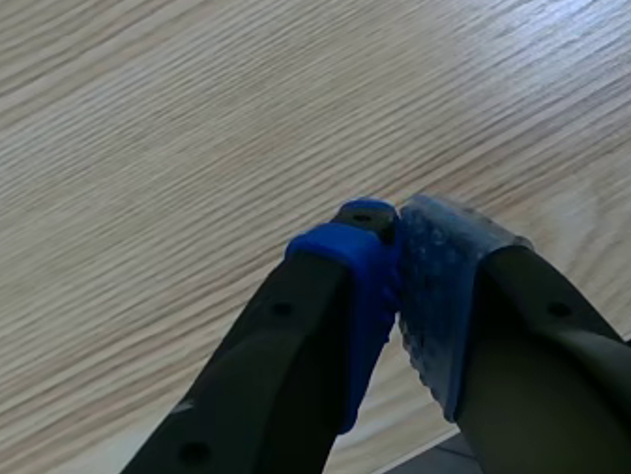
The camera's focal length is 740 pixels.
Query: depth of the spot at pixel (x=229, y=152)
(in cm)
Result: 18.4 cm
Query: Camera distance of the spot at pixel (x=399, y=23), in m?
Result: 0.181 m
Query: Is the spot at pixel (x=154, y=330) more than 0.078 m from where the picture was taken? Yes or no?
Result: Yes
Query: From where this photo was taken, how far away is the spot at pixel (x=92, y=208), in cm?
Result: 18.9 cm
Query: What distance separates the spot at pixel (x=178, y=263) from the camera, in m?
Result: 0.181 m
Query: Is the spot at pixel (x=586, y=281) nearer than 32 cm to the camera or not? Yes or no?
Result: Yes
